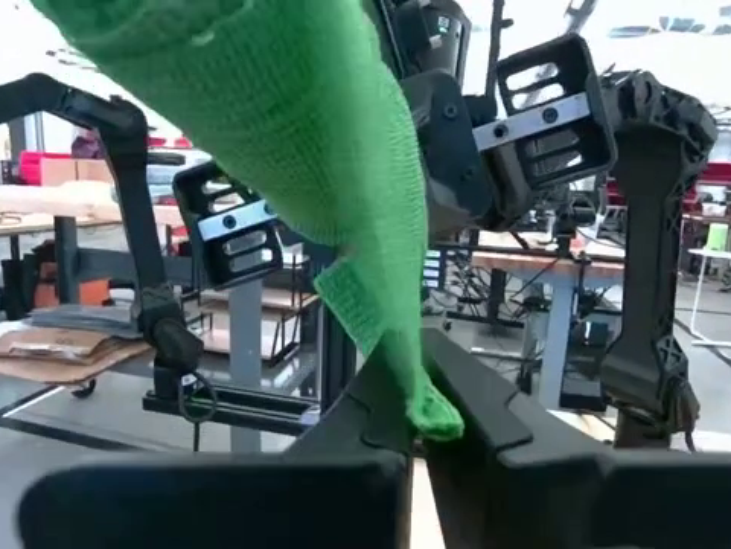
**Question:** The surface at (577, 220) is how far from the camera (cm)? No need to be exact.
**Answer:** 214 cm

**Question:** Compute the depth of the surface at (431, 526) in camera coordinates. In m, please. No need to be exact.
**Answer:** 0.48 m

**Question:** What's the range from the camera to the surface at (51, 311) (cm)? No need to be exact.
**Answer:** 191 cm

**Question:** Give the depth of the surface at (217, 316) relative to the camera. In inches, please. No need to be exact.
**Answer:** 67 in

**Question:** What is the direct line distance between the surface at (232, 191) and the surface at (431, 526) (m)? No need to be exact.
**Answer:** 0.40 m

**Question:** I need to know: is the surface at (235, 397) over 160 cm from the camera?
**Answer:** no

